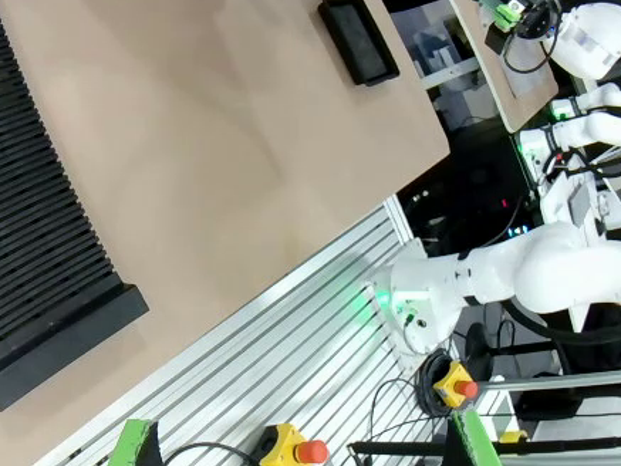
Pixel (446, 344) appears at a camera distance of 120.7 centimetres.
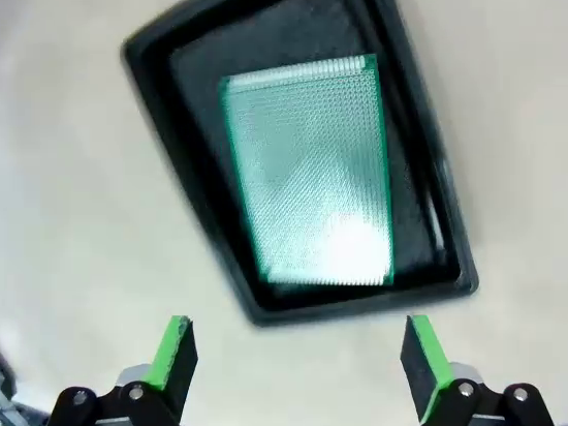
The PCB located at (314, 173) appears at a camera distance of 18.4 centimetres.
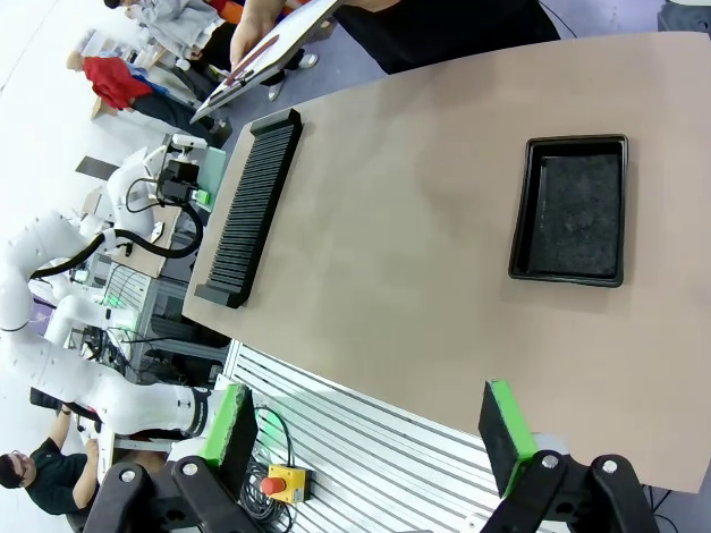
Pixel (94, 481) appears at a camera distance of 163.6 centimetres.
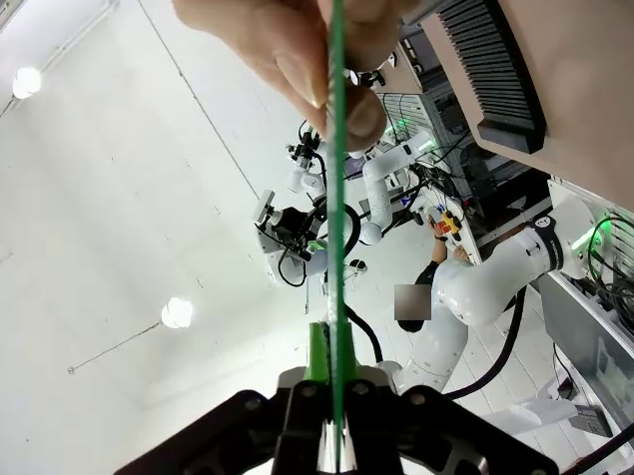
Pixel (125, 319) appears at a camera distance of 464.9 centimetres.
